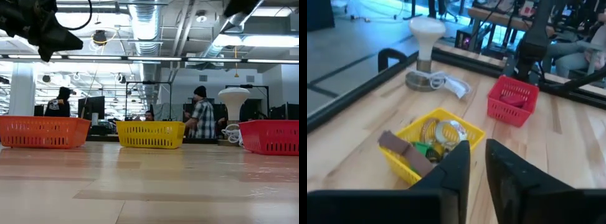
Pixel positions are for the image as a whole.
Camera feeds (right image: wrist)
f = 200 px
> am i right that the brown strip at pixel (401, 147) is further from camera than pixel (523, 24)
no
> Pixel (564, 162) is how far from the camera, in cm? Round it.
around 42 centimeters
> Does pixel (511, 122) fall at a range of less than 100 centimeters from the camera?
yes
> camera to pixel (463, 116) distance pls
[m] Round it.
around 0.49 meters
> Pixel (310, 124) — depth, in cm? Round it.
around 38 centimeters
